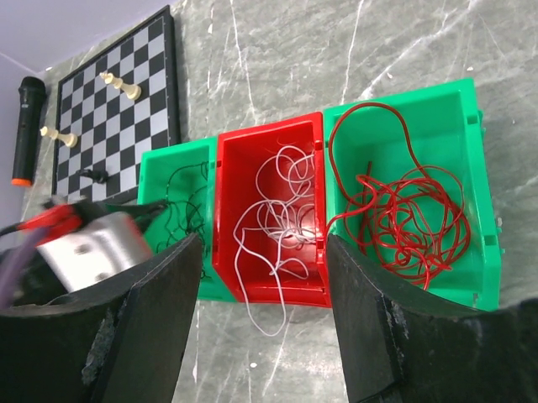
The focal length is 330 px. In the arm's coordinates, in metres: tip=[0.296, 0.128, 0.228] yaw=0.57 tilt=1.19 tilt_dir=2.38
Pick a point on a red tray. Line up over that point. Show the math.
Red tray: pixel (245, 149)
Spot straight below the gripper: (381, 263)
Offset right in the image ≈ -0.121 m
Offset up in the image ≈ 0.124 m
Image right, in the arm's axes = (cos(yaw), sin(yaw)) = (cos(0.57), sin(0.57)) = (0.842, 0.540)
Image up, in the arm's axes = (-sin(yaw), cos(yaw)) = (-0.540, 0.842)
Move = offset right * image right + offset up * image up = -0.121 * (0.842, 0.540) + 0.124 * (-0.540, 0.842) = (-0.169, 0.039) m
New position = tip + move = (0.296, 0.128) + (-0.169, 0.039) = (0.127, 0.167) m
Distance to move = sqrt((-0.169)^2 + 0.039^2) = 0.173 m
Lined up to begin with (within 0.02 m)? 0.173 >= 0.02, so no
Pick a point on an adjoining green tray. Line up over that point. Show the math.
Adjoining green tray: pixel (441, 113)
Spot straight below the gripper: (381, 263)
Offset right in the image ≈ 0.072 m
Offset up in the image ≈ 0.121 m
Image right, in the arm's axes = (cos(yaw), sin(yaw)) = (cos(0.57), sin(0.57)) = (0.842, 0.540)
Image up, in the arm's axes = (-sin(yaw), cos(yaw)) = (-0.540, 0.842)
Move = offset right * image right + offset up * image up = 0.072 * (0.842, 0.540) + 0.121 * (-0.540, 0.842) = (-0.005, 0.141) m
New position = tip + move = (0.296, 0.128) + (-0.005, 0.141) = (0.291, 0.269) m
Distance to move = sqrt((-0.005)^2 + 0.141^2) = 0.141 m
Lined up to begin with (within 0.02 m)? 0.141 >= 0.02, so no
